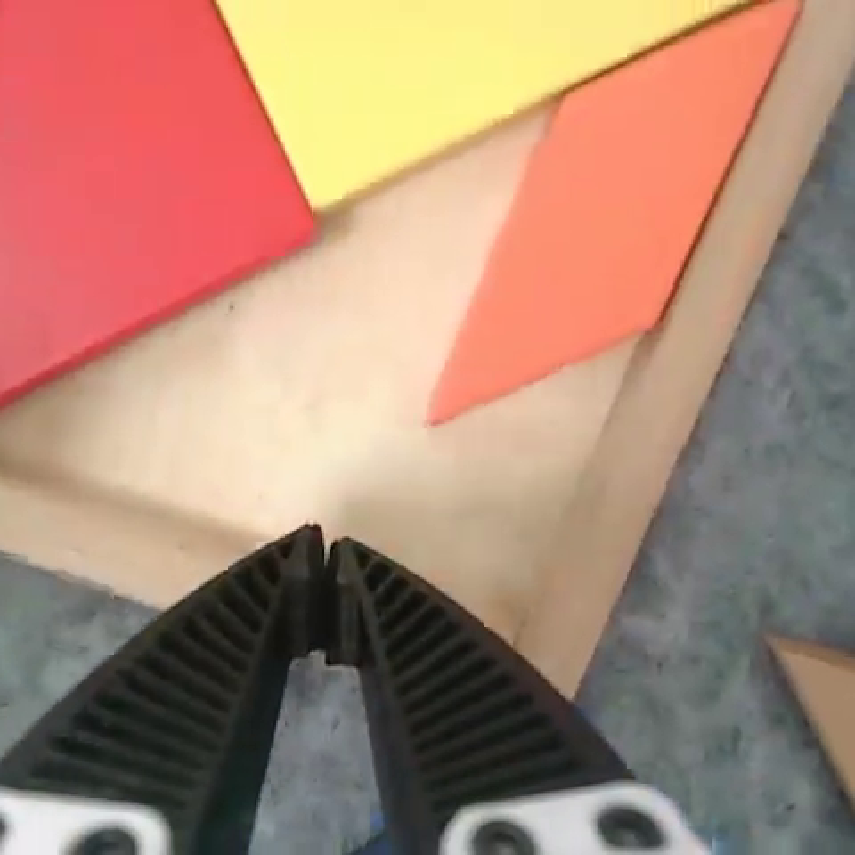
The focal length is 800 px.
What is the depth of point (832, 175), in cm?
12.3
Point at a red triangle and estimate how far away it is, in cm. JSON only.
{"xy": [113, 198], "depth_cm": 11.0}
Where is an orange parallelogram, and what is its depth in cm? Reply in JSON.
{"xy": [611, 221], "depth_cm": 11.7}
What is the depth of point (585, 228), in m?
0.117
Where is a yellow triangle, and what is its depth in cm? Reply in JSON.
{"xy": [460, 61], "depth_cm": 10.9}
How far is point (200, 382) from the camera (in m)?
0.124
